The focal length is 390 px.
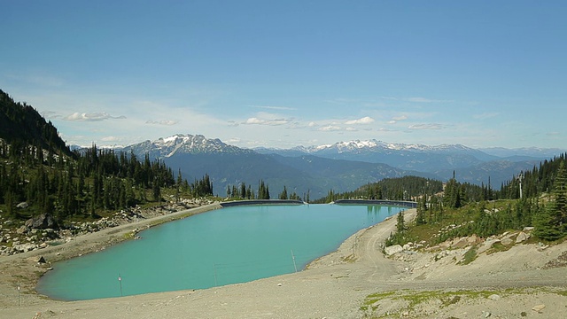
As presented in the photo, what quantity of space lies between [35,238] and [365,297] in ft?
197

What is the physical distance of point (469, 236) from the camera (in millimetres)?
45625

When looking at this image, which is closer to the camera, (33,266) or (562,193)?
(562,193)

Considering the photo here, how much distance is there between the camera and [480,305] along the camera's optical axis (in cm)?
1853

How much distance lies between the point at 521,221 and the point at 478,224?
4.66m

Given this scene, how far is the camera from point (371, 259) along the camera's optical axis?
162 feet

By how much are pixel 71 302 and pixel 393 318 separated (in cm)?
3037

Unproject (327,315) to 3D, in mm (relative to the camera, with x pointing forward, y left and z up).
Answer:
(23375, -2630, -9326)

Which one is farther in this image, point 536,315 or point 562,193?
point 562,193

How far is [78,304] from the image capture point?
113 feet

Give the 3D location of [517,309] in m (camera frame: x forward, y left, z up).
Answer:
(17.61, -10.59, -6.79)

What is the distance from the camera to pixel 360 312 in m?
22.3

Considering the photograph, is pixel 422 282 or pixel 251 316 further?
pixel 422 282

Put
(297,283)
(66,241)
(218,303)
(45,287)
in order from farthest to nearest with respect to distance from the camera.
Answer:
(66,241) > (45,287) > (297,283) > (218,303)

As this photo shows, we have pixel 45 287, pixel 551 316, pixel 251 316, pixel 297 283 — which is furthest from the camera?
pixel 45 287

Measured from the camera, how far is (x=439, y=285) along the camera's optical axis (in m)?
26.6

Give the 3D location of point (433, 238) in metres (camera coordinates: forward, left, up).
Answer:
(52.56, -20.25, -10.69)

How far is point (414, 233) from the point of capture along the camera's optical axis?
5978 cm

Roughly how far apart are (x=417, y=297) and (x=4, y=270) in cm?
4827

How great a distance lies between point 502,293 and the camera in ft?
64.3

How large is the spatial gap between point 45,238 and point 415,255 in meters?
59.1

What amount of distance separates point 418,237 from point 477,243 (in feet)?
48.3

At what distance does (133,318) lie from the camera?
27422 millimetres
